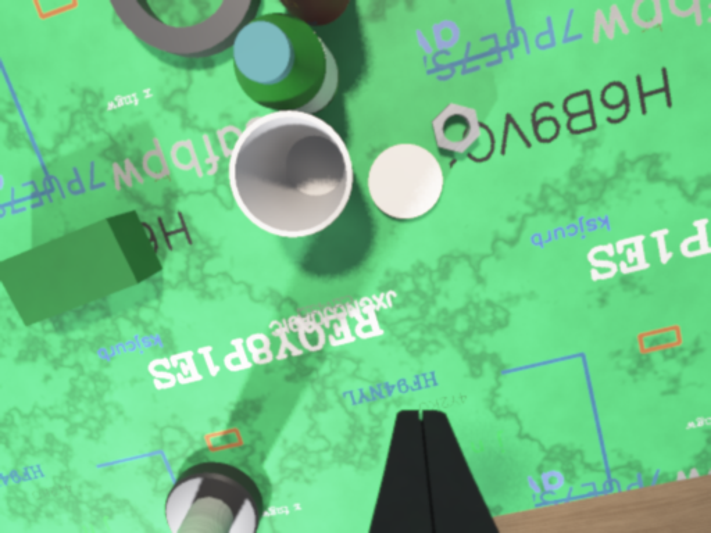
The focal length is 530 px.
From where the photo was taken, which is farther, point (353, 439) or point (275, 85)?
point (353, 439)

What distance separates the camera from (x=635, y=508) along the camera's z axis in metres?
1.325

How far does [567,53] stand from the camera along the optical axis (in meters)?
0.396

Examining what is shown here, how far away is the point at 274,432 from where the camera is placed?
1.607 feet

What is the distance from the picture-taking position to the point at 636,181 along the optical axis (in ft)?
1.358

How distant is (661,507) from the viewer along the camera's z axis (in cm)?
131.9

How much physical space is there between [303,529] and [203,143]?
369 millimetres

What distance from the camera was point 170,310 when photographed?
46.8 cm

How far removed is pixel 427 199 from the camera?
1.367 feet

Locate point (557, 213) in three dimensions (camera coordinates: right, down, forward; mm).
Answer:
(161, -43, 424)

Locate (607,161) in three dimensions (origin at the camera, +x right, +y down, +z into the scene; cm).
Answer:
(19.5, -8.1, 41.2)

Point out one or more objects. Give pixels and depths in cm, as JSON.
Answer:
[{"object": "nut", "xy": [471, 124], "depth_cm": 39.6}, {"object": "cap", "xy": [404, 181], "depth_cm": 41.4}, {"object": "block", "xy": [79, 267], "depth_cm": 41.4}, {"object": "bottle", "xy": [285, 64], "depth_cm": 28.3}, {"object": "cup", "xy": [290, 174], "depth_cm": 42.8}]

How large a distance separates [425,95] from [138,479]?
0.439 meters

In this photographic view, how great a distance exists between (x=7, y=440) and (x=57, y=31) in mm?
378

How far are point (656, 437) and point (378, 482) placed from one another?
0.248 metres

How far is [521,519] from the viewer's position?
4.448 feet

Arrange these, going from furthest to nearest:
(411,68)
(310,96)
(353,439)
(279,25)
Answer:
(353,439) → (411,68) → (310,96) → (279,25)

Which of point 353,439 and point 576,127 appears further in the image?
point 353,439
